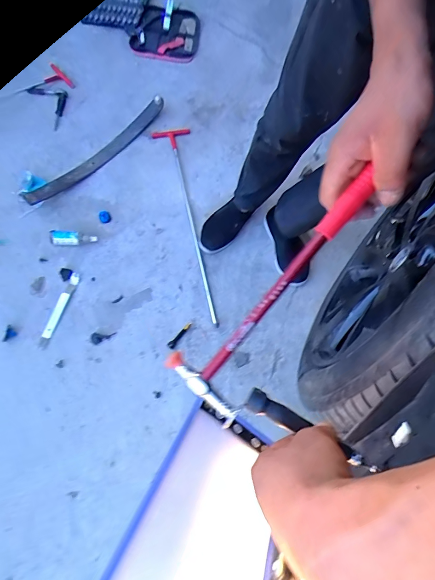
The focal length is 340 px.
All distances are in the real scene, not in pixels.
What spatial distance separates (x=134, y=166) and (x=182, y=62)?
725mm

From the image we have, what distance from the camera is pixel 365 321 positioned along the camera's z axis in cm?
61.5

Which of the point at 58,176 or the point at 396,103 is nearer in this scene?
the point at 396,103

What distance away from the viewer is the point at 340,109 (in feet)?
1.939

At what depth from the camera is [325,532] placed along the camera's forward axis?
15.5cm

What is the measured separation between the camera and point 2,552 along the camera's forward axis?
2.523ft

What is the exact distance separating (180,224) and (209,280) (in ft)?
0.693

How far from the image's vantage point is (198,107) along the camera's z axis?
1363 millimetres

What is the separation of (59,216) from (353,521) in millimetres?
1124

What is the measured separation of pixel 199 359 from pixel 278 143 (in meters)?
0.572

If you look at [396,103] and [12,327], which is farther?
[12,327]

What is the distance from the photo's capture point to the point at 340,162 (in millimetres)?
302

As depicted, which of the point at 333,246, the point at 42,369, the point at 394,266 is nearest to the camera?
the point at 394,266

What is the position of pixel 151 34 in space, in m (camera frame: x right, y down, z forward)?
(-0.332, -1.276, 1.711)

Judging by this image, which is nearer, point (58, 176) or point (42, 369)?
point (42, 369)

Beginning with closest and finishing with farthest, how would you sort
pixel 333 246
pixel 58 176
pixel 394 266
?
pixel 394 266 < pixel 333 246 < pixel 58 176

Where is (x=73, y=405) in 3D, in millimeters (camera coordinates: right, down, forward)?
(-373, 300, 889)

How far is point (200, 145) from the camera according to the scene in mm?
1249

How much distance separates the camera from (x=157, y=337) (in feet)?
3.114

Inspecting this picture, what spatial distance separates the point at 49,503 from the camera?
806 millimetres

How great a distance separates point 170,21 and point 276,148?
1.581 meters

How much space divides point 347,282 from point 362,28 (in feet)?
1.923

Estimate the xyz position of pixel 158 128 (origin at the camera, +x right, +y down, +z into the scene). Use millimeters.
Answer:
(-221, -608, 1289)
